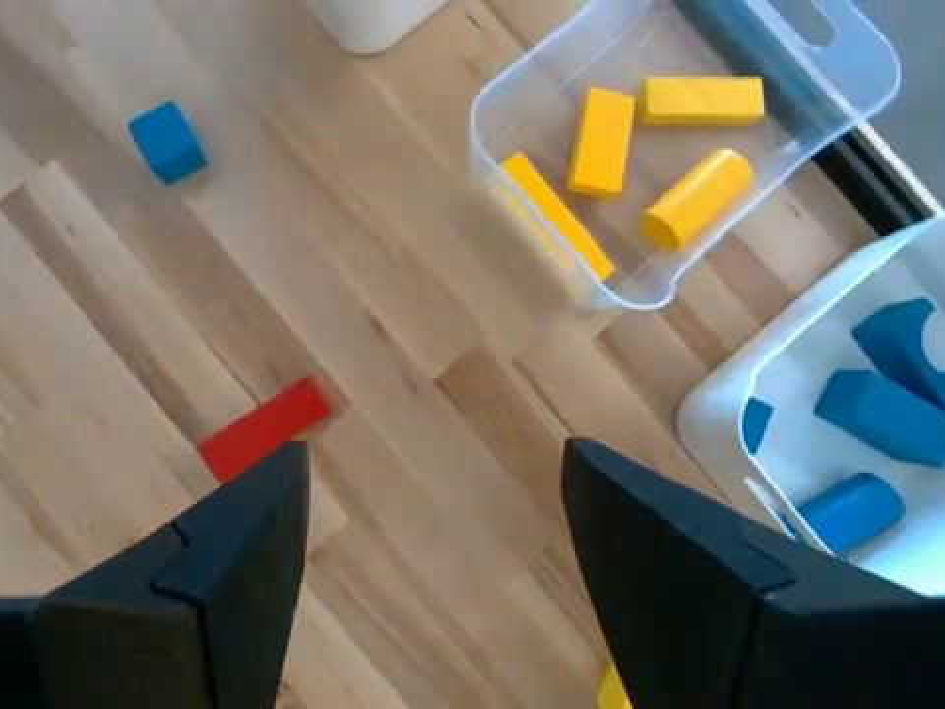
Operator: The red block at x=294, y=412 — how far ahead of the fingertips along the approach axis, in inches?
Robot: 9.2 in
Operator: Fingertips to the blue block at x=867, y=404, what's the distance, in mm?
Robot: 356 mm
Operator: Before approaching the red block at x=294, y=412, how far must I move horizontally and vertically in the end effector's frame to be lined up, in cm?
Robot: left 5.9 cm, then down 10.2 cm
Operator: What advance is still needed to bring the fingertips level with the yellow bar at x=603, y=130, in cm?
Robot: 30.2 cm
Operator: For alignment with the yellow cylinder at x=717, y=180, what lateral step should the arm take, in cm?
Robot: right 18.4 cm
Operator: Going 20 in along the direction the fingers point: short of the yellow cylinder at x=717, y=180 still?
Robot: no
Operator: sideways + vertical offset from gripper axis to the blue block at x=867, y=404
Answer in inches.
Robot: right 10.3 in, then down 3.6 in
